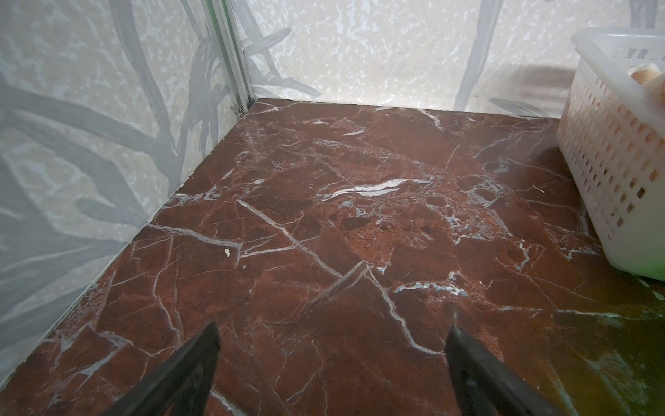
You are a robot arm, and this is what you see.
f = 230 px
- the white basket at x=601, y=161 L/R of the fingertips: Right.
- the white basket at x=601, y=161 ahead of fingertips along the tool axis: 13.7 cm.
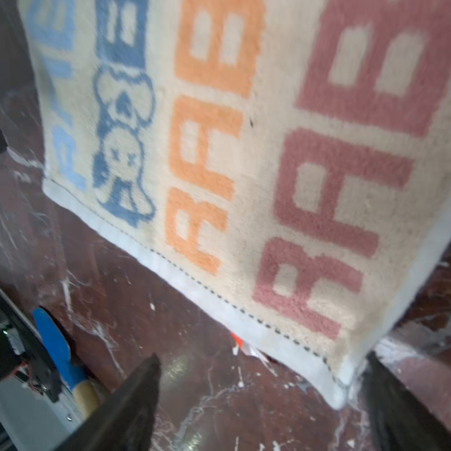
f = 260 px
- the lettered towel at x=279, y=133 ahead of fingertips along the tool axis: 4.3 cm.
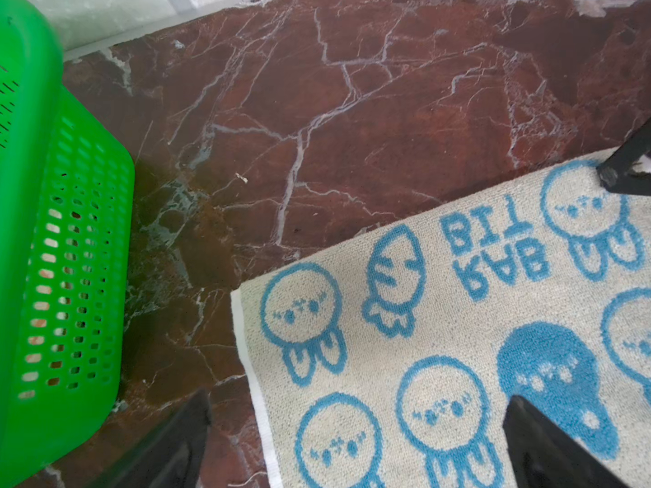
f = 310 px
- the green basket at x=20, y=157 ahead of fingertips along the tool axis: 7.0 cm.
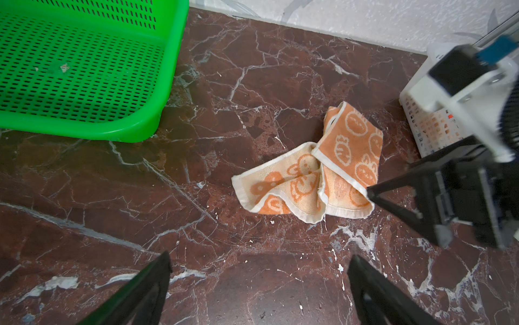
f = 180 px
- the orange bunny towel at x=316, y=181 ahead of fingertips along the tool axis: 19.9 cm.
